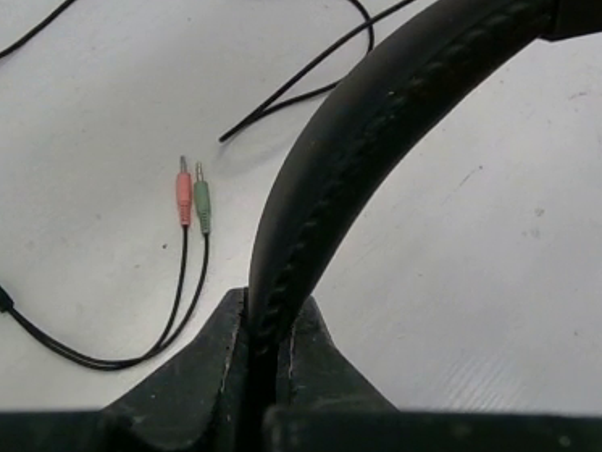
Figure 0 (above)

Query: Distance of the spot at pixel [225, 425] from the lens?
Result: Estimated at 7.9cm.
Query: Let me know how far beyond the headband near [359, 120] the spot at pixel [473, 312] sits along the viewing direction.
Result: It's 28.5cm deeper.
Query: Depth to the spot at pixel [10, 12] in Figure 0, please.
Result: 41.8cm.
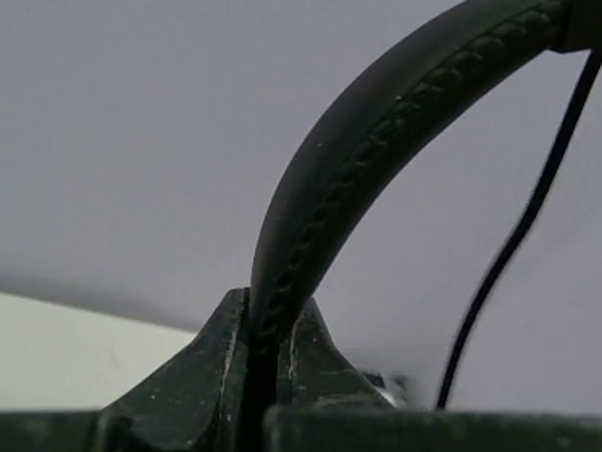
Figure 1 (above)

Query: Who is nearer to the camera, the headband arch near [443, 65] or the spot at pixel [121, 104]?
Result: That would be the headband arch near [443, 65].
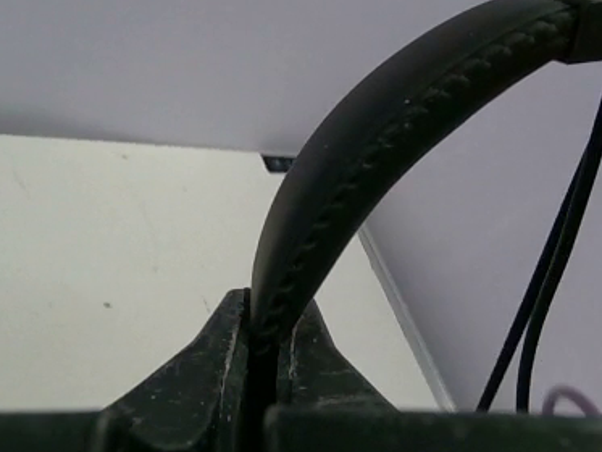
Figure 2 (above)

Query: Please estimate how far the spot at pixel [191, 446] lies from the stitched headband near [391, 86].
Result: Around 6.4cm, point to point.
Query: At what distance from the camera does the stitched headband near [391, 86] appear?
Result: I'd say 10.1cm.
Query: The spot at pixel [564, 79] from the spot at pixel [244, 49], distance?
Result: Somewhere around 37.8cm.
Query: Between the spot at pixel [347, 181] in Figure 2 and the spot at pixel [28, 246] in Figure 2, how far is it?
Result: Somewhere around 60.4cm.
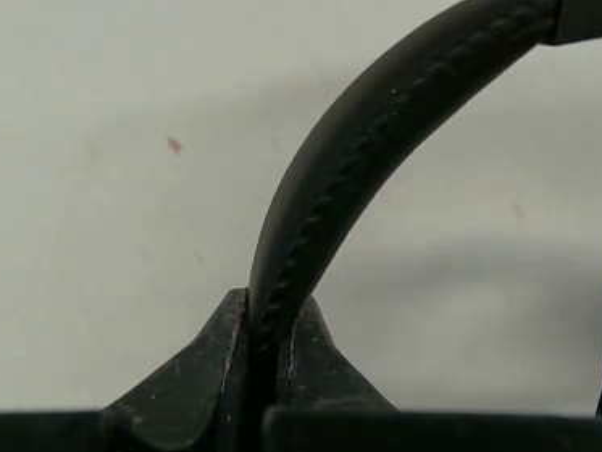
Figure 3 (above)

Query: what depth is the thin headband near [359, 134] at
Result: That's 9.9cm.
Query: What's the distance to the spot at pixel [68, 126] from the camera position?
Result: The spot at pixel [68, 126] sits about 37.7cm away.
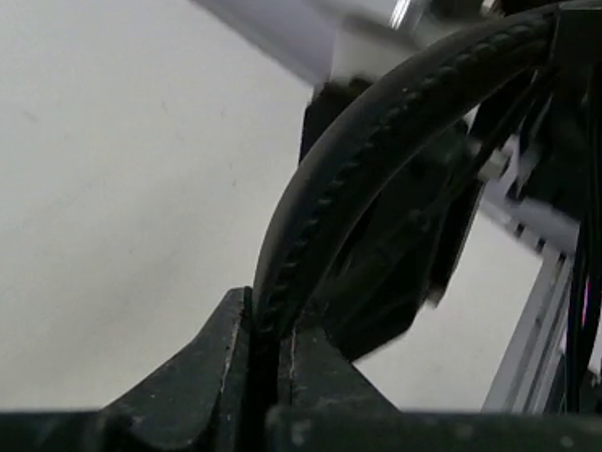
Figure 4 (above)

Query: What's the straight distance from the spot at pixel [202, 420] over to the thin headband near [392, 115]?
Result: Best guess: 6.1cm.
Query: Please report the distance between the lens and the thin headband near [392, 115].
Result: Around 10.9cm.
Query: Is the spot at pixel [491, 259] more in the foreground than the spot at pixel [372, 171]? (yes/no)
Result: No.
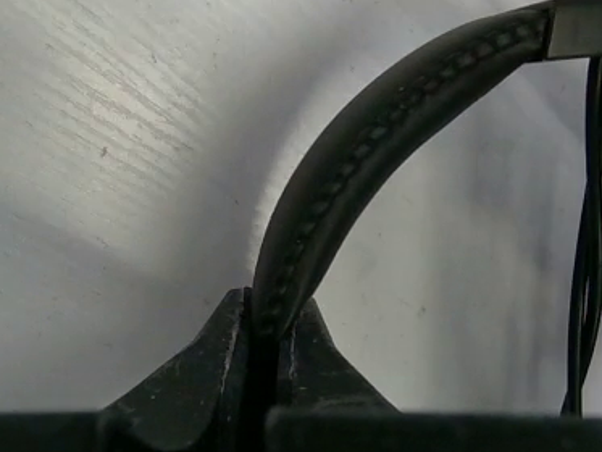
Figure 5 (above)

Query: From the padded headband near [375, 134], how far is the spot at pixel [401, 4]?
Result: The distance is about 7.4cm.
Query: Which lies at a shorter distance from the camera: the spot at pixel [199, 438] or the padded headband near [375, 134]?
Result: It's the spot at pixel [199, 438].
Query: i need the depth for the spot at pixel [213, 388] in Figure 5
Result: Roughly 8.9cm.
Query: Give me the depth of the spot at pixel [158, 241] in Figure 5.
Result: The camera is 14.9cm from the spot at pixel [158, 241] in Figure 5.
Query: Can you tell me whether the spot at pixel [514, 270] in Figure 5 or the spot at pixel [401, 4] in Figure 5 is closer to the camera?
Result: the spot at pixel [401, 4] in Figure 5
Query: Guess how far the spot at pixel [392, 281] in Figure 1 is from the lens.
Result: Somewhere near 85.8cm.
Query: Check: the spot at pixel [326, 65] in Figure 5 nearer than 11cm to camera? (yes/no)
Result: No.
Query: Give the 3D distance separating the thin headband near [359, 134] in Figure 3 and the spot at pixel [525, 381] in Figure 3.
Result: Roughly 23.4cm.
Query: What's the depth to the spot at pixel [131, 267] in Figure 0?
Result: It's 36.7cm away.
